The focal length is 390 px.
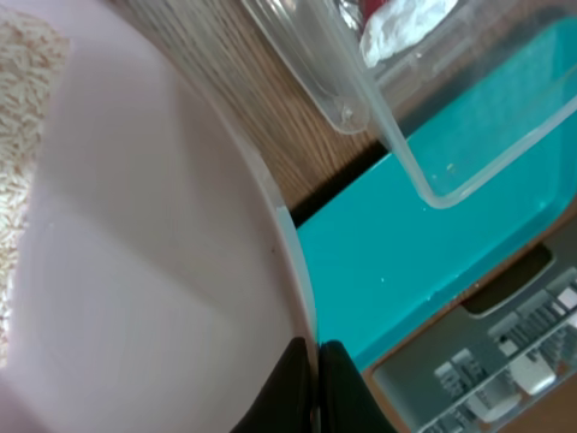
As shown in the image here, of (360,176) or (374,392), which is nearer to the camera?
(360,176)

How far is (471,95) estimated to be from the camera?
299 mm

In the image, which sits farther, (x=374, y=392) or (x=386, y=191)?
(x=374, y=392)

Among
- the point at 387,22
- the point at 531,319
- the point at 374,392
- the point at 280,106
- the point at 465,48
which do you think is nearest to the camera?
the point at 387,22

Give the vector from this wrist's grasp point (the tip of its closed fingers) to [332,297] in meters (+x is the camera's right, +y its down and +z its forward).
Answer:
(0.040, 0.049, 0.305)

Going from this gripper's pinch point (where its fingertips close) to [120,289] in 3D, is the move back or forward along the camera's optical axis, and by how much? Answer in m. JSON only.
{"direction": "forward", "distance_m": 0.035}

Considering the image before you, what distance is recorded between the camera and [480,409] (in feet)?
2.46

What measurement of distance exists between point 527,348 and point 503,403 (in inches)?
12.36

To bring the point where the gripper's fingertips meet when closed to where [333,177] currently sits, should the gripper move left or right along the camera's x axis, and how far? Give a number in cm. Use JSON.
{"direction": "right", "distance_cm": 2.9}

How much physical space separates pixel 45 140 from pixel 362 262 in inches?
11.81

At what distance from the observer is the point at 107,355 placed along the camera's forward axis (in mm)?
135

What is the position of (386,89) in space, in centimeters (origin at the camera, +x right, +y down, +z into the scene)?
(6.7, -8.7, 26.3)

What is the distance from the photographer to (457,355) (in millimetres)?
536

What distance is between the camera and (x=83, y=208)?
0.432 feet

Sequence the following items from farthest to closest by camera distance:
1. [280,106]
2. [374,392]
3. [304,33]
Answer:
[374,392]
[280,106]
[304,33]

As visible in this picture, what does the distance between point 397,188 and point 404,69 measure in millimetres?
107

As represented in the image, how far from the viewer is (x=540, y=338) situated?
50.0 centimetres

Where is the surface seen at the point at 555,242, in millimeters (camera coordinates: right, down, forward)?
(396, 38, 547)

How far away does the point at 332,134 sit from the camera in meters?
0.27

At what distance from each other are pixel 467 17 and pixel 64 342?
28.7cm

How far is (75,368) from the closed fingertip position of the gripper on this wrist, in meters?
0.09

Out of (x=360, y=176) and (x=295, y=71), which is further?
(x=360, y=176)

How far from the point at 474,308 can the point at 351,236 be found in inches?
12.80

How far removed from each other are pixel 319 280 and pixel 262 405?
31.2cm

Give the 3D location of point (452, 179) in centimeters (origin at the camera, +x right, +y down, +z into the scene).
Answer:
(8.7, -1.9, 20.1)

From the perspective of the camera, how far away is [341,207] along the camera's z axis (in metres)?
0.31

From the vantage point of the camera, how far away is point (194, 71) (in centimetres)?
20.9
